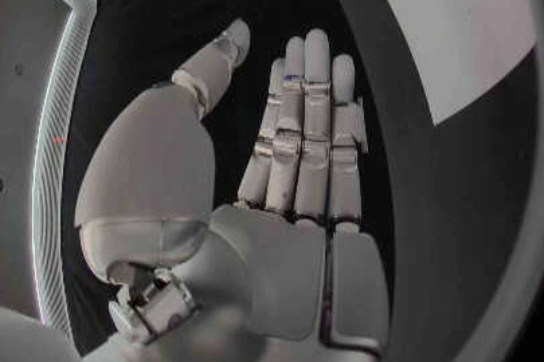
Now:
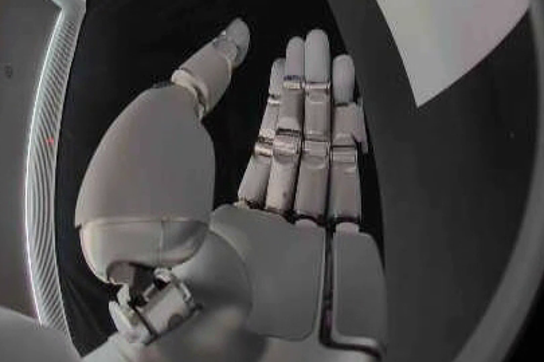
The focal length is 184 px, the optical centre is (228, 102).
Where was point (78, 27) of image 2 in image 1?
[89, 27]
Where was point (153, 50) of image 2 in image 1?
[165, 54]
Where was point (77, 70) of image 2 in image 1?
[86, 70]
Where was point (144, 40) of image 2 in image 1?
[155, 44]
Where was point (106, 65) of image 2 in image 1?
[117, 66]
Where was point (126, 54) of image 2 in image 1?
[137, 57]
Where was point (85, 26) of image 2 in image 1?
[95, 26]
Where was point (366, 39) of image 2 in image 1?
[384, 56]
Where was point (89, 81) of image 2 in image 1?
[99, 82]
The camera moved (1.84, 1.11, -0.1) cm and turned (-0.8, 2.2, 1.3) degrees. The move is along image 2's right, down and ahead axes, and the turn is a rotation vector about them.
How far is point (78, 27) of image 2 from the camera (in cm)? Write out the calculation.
In image 1: (89, 27)
Lens distortion: too large to triangulate
Estimated depth ≈ 122.9 cm
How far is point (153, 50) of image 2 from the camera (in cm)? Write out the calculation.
In image 1: (165, 54)
Lens distortion: too large to triangulate
Estimated depth ≈ 84.4 cm
